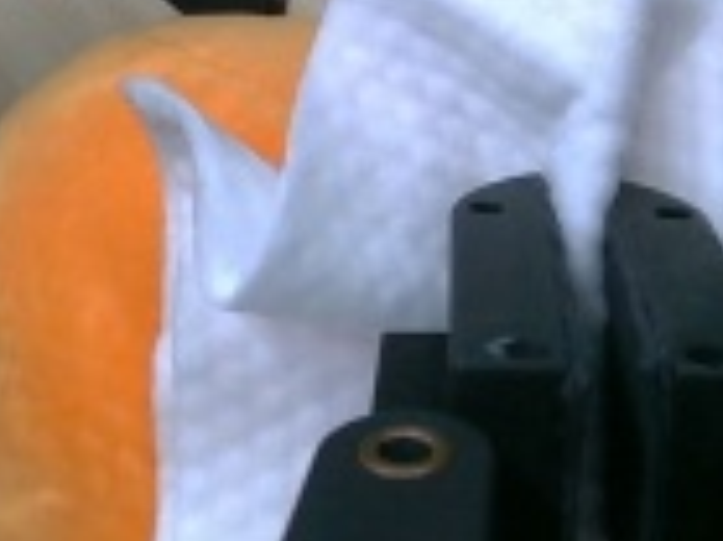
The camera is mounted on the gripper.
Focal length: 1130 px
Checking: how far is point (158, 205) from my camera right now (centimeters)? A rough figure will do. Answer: Around 13 centimeters
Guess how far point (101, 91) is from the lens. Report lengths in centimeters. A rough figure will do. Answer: Around 15 centimeters
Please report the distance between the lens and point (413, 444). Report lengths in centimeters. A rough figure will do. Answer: Around 7 centimeters
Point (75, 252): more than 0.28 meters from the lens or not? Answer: No
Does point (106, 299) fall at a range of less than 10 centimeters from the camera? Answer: No
